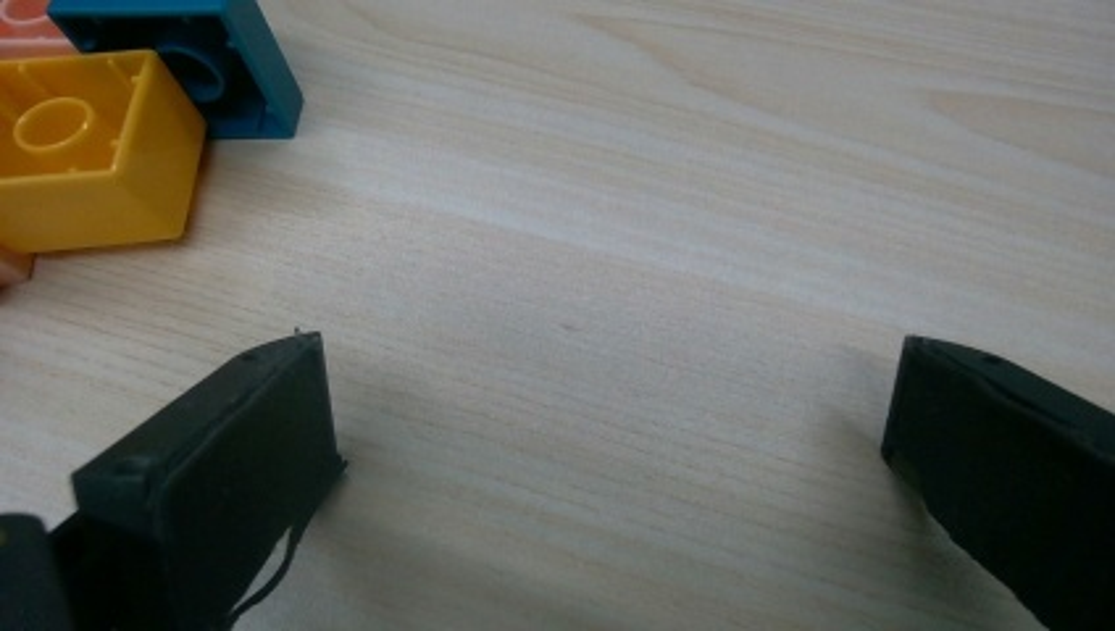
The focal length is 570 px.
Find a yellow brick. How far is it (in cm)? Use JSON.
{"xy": [90, 151], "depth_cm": 10.1}
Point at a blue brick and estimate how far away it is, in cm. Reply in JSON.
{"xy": [224, 67], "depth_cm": 11.5}
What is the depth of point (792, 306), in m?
0.109
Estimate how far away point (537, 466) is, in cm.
9.5
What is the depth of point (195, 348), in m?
0.105
